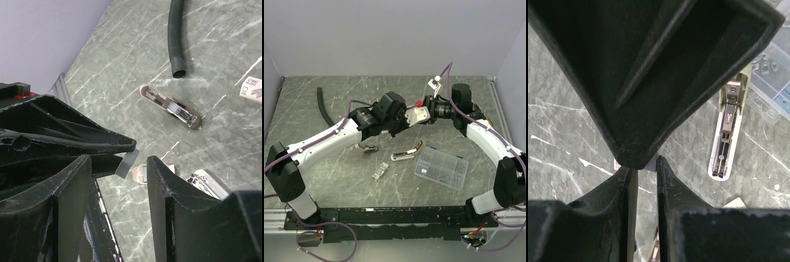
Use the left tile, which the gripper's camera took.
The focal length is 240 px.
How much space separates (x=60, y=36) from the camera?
2.387 feet

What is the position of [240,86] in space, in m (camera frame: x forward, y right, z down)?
(0.339, 0.157, -0.064)

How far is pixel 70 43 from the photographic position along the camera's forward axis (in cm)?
75.4

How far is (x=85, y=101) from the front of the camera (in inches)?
25.85

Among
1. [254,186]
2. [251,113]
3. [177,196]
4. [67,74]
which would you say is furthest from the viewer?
[67,74]

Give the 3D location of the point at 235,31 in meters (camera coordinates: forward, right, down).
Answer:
(0.366, 0.162, -0.154)

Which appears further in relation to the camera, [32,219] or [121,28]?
[121,28]

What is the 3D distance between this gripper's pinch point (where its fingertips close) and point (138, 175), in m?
0.285

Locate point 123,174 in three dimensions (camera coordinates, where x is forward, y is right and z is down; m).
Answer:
(0.168, -0.006, 0.031)

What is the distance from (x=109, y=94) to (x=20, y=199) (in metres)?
0.513

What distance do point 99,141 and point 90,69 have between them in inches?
21.86

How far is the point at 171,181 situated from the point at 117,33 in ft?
1.960

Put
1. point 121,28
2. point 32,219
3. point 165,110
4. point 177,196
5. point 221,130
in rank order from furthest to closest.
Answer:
point 121,28, point 165,110, point 221,130, point 177,196, point 32,219

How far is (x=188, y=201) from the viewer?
0.240 ft

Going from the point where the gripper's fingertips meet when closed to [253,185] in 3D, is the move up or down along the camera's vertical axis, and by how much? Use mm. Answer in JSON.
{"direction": "down", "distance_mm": 50}

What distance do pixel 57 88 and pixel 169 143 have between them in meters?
0.542

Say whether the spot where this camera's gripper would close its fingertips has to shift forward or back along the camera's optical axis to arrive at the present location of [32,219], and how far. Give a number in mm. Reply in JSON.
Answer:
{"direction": "back", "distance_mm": 92}

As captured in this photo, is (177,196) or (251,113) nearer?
(177,196)

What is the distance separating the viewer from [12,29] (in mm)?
662

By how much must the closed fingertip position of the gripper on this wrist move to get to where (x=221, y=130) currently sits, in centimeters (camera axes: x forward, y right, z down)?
(19.6, 13.9, -1.8)

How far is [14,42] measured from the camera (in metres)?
0.689

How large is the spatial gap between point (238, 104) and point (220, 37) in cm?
12.4

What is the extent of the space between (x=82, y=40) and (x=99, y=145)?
692 millimetres

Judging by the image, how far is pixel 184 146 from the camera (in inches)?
15.19

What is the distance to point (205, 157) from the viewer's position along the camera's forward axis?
0.353 m

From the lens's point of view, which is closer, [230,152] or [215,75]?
[230,152]

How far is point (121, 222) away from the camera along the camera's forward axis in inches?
17.55
